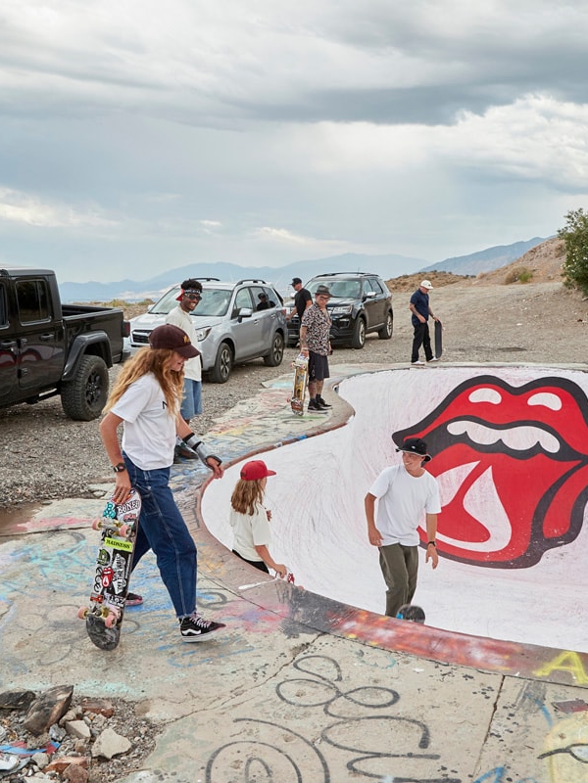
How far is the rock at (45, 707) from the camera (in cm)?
348.4
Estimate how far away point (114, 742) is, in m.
3.316
